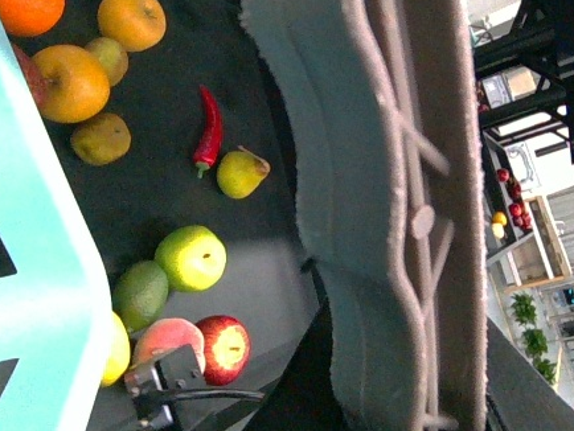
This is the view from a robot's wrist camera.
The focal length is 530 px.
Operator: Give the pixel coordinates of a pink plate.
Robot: I don't see a pink plate.
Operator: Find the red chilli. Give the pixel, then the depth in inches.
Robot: (208, 130), 31.5 inches
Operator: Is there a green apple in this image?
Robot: yep
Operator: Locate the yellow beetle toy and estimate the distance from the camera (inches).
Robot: I can't see the yellow beetle toy here.
